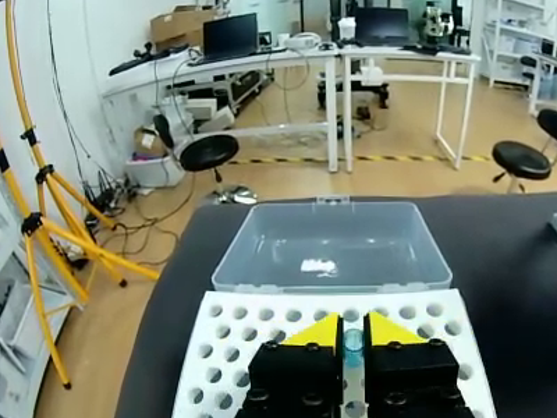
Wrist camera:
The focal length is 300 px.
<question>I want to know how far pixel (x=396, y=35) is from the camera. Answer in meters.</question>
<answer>1.55 m</answer>
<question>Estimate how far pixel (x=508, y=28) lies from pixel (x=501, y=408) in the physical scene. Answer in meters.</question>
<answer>4.64 m</answer>
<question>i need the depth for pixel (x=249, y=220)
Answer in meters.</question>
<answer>0.23 m</answer>
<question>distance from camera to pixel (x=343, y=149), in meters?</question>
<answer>2.00 m</answer>
